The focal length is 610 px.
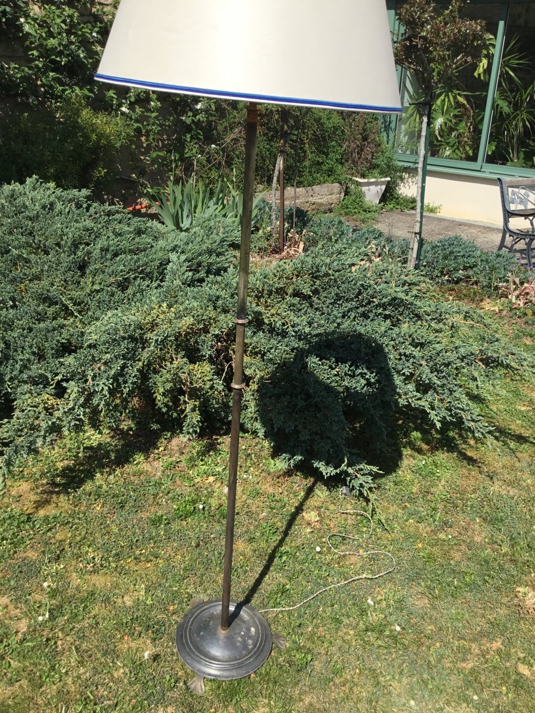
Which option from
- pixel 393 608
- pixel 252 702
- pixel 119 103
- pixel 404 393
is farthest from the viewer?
pixel 119 103

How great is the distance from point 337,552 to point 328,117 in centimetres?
751

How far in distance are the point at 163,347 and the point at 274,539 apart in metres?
1.12

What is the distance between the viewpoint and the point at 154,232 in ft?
15.3

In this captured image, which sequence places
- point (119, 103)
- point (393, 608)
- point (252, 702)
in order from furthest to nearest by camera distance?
point (119, 103) → point (393, 608) → point (252, 702)

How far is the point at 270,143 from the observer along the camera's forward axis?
8.23 metres

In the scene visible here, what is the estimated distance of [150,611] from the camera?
2.50 meters

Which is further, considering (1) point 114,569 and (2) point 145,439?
(2) point 145,439

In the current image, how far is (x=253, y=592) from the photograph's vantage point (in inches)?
104

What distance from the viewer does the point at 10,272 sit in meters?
3.69

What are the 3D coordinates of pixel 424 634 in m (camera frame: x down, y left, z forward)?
(1.13, -0.64, 2.48)

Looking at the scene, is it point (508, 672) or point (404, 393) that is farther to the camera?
point (404, 393)

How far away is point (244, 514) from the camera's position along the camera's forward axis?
3055mm

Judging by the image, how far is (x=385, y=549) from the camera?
2896 mm

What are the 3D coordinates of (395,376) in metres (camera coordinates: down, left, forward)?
(0.11, -0.68, 3.22)

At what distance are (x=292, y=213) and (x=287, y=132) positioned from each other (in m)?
0.99

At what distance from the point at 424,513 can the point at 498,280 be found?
11.0ft

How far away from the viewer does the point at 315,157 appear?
29.1 ft

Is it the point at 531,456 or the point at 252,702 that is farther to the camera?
the point at 531,456

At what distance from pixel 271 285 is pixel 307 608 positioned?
1.79m

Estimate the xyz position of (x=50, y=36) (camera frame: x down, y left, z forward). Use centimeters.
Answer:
(-369, 250, 702)

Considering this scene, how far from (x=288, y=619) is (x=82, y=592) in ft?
2.85

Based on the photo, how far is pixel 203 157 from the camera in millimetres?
8172
